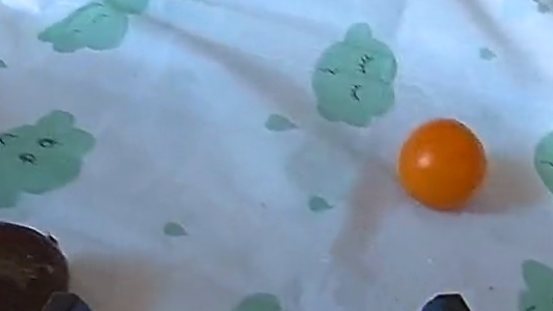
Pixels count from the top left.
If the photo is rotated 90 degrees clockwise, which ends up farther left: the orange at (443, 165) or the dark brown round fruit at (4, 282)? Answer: the dark brown round fruit
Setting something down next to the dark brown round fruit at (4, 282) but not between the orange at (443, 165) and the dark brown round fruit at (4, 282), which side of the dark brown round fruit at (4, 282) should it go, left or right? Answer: left
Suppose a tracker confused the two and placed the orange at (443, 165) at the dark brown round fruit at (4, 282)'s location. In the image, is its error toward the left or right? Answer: left
